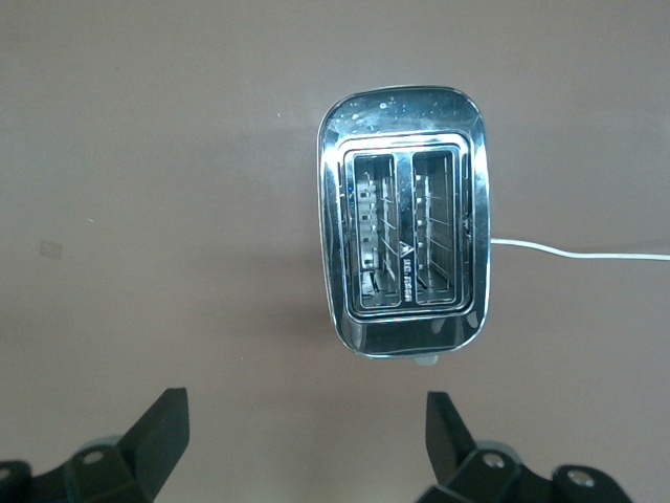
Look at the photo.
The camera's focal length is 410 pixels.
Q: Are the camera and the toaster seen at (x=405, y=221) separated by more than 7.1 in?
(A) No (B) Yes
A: (B)
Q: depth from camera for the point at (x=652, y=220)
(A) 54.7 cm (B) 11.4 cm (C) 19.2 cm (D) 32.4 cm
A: (A)
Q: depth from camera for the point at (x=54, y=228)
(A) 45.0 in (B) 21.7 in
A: (B)
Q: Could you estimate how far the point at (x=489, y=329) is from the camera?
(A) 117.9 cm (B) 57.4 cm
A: (B)
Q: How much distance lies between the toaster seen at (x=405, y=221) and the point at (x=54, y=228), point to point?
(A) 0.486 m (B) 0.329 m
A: (A)
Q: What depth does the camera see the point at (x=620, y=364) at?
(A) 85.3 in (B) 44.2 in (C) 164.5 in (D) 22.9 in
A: (D)
